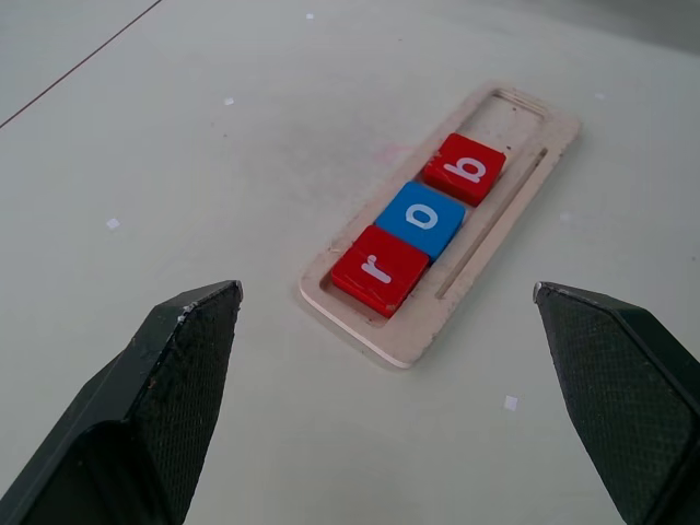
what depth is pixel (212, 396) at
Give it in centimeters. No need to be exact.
The camera is 8 centimeters from pixel (212, 396).

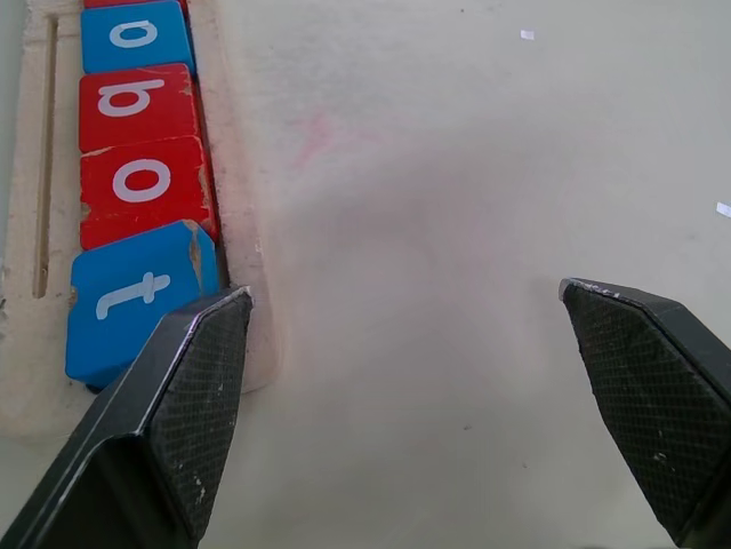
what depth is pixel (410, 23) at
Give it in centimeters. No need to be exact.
The camera is 17 centimeters from pixel (410, 23).

